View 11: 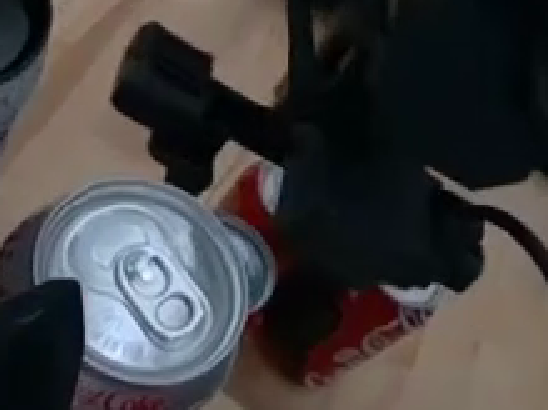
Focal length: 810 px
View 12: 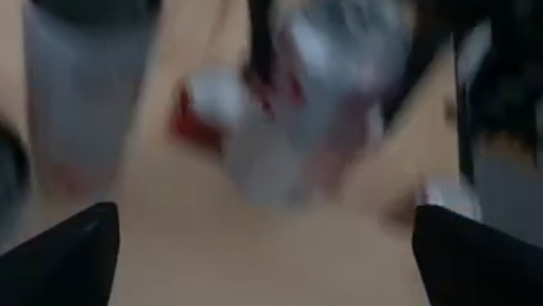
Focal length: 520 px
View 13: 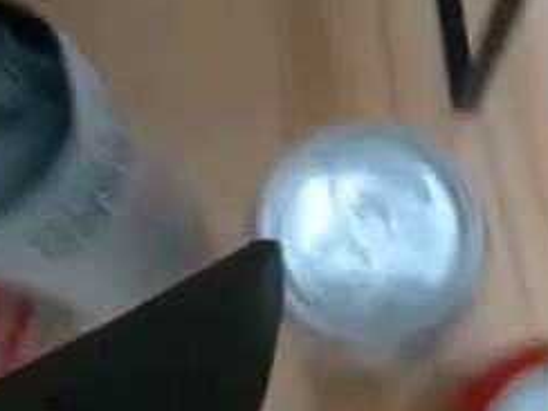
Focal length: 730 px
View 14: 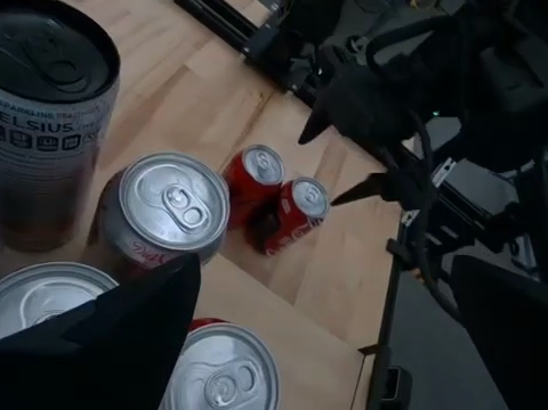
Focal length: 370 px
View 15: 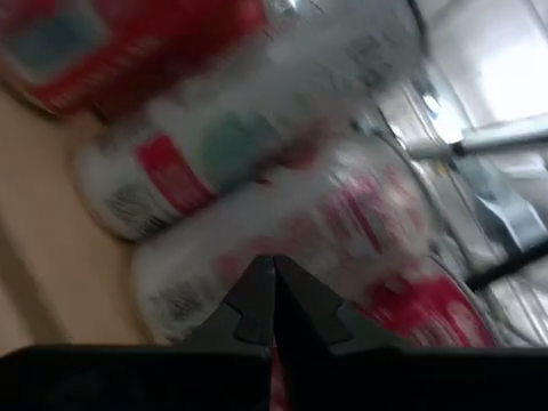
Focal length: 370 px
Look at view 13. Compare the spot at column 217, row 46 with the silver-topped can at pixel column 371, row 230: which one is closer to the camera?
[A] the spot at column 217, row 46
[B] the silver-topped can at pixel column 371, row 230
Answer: B
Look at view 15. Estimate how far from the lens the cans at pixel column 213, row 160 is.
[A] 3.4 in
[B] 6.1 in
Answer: B
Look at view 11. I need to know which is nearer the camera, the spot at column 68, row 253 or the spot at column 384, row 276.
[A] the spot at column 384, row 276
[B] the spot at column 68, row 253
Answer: B
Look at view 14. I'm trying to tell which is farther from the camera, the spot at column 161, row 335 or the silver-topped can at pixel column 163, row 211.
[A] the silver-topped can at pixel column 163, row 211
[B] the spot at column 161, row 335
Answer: A
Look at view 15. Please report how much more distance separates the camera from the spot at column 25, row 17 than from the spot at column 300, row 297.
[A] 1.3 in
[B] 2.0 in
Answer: B
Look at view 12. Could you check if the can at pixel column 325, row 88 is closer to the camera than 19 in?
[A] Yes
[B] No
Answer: A
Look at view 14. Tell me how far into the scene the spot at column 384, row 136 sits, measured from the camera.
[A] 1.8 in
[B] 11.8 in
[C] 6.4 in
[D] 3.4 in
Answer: B
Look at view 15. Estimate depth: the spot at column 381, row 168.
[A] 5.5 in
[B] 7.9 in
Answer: A
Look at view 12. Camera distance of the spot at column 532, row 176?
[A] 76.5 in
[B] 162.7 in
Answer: A
